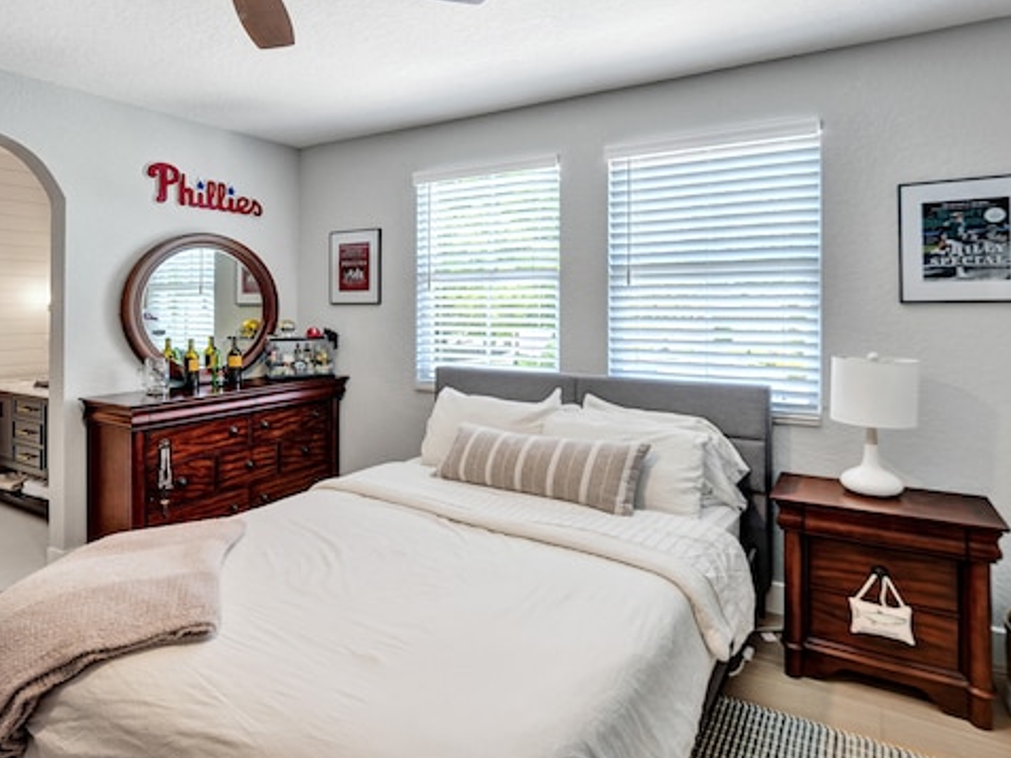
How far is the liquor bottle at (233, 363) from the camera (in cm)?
411.7
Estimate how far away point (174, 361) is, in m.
3.859
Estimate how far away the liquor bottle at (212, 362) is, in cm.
401.6
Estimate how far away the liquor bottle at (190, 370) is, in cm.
382.1
